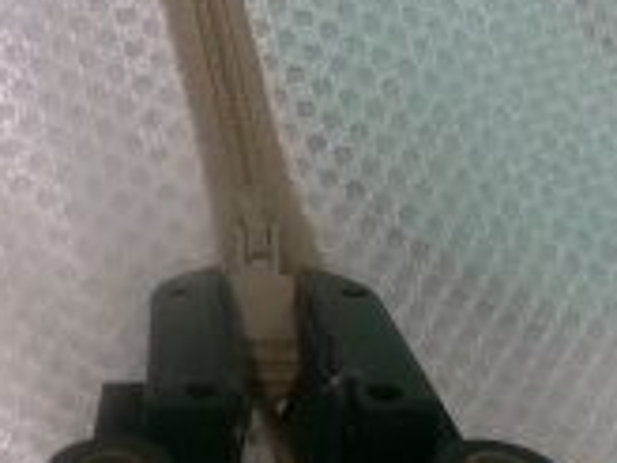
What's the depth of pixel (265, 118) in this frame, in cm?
About 12.2 centimeters.

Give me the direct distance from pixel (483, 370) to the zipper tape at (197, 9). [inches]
2.9 inches

